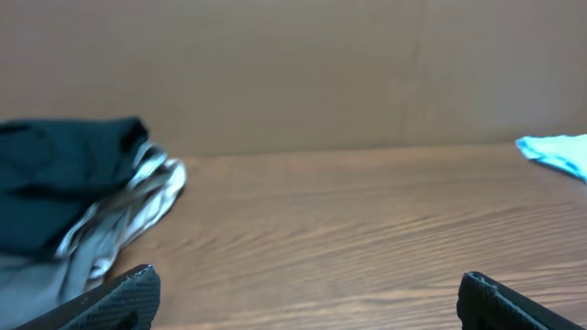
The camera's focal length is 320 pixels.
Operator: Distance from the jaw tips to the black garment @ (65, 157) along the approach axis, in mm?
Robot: About 193 millimeters.
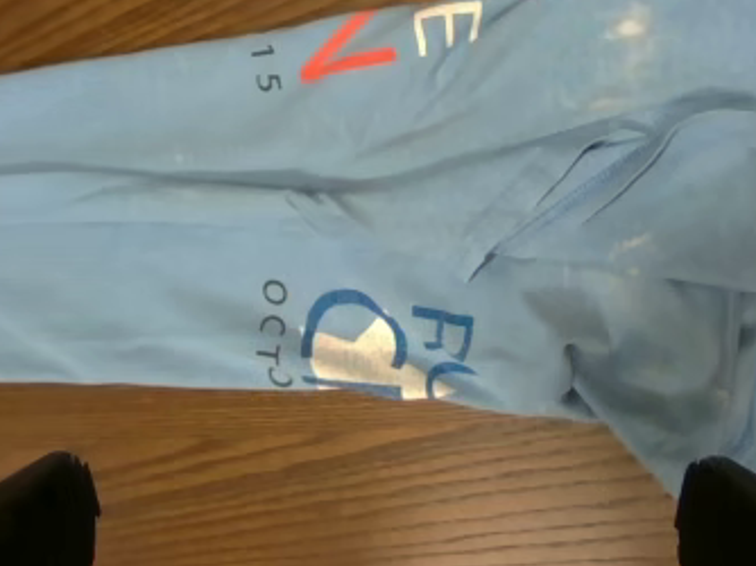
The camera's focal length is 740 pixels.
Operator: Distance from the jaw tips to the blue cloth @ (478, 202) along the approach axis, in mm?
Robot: About 269 millimeters.
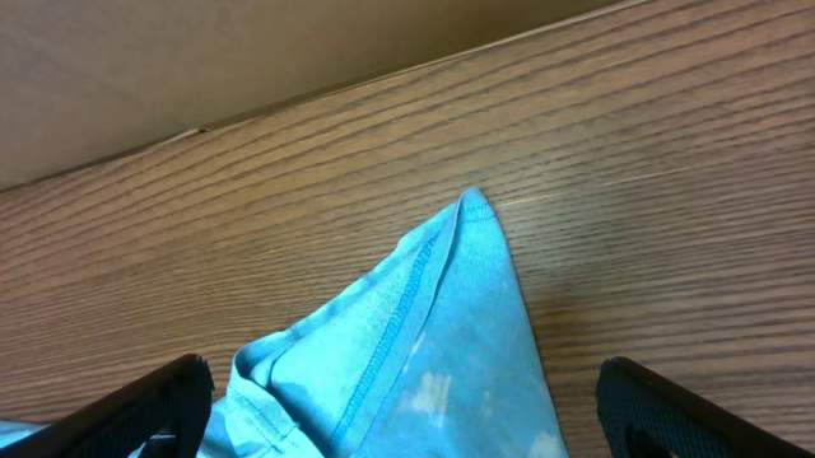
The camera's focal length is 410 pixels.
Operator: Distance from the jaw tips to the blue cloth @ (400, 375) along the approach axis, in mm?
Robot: About 81 millimeters.
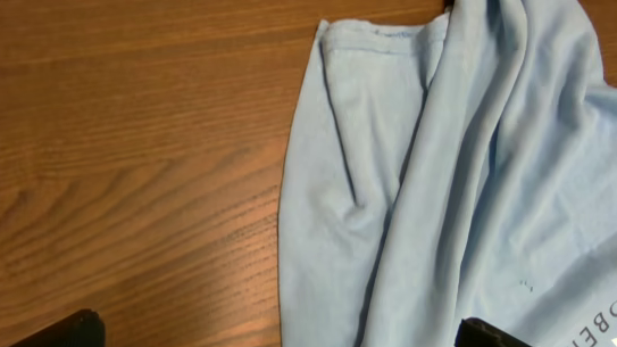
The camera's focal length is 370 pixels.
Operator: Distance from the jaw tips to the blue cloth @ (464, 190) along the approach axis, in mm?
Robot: About 182 millimeters.
